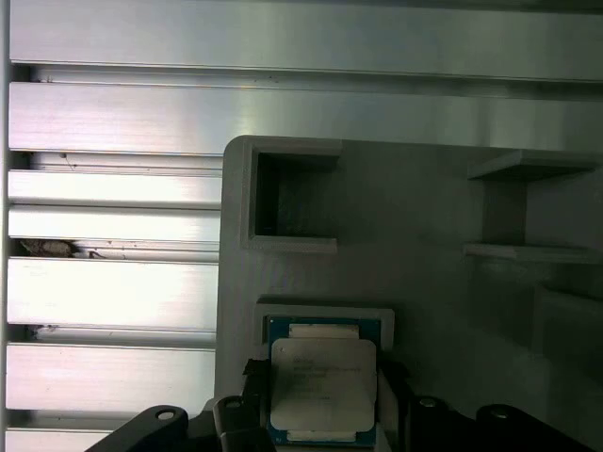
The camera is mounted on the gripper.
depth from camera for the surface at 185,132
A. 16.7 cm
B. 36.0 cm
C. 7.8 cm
A.
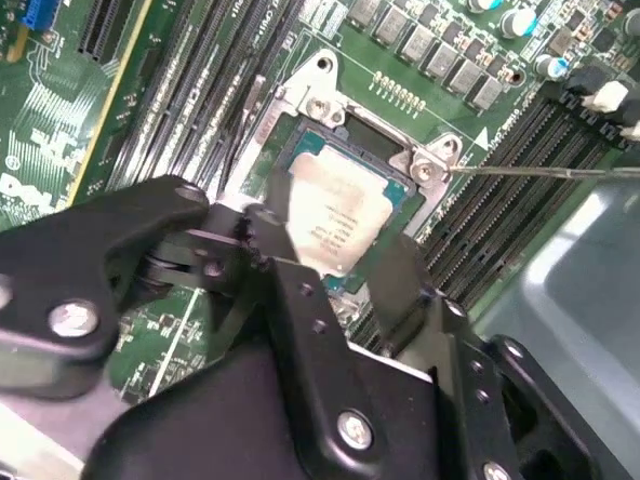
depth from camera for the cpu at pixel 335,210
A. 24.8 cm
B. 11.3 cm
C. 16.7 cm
C.
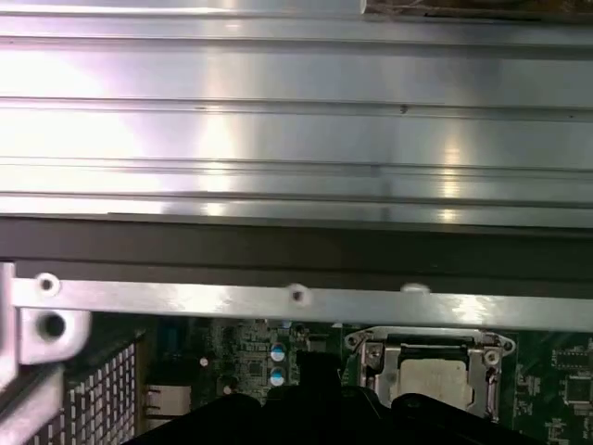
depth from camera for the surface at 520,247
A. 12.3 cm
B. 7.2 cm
B.
